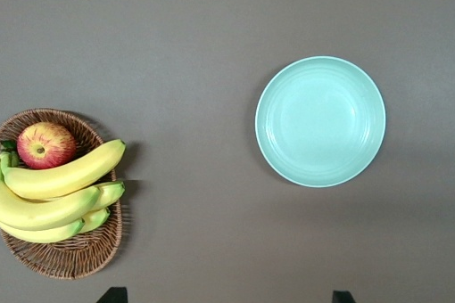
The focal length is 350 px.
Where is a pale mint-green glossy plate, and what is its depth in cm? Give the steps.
Location: (319, 113)
Opposite edges: (320, 56), (320, 186)
Size in the image = 186 - 56 = 130 px
True size: about 19.8 cm
Depth = focal length * true size / size in the image = 350 * 19.8 / 130 = 53.3 cm
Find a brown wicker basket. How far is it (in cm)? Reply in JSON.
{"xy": [76, 257], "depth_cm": 58.4}
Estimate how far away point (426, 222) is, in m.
0.58
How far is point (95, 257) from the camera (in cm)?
57.5
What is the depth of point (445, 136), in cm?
55.4
